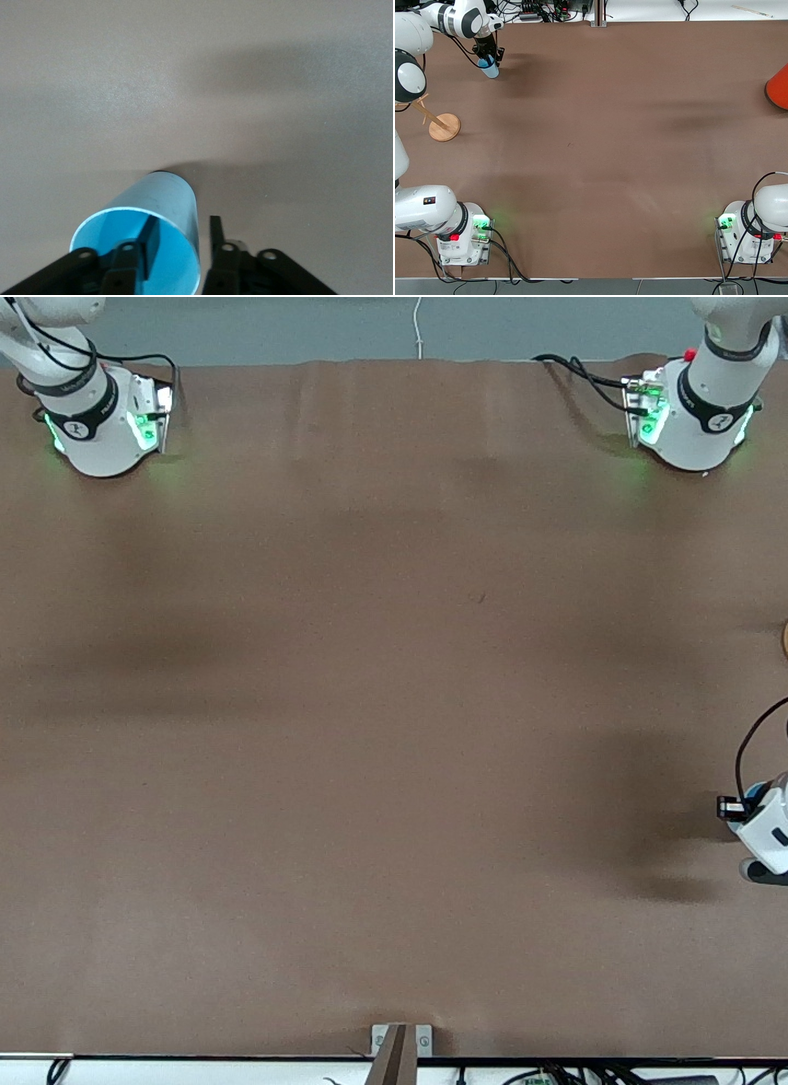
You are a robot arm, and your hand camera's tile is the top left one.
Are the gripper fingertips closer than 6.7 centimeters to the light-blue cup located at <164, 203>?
Yes.
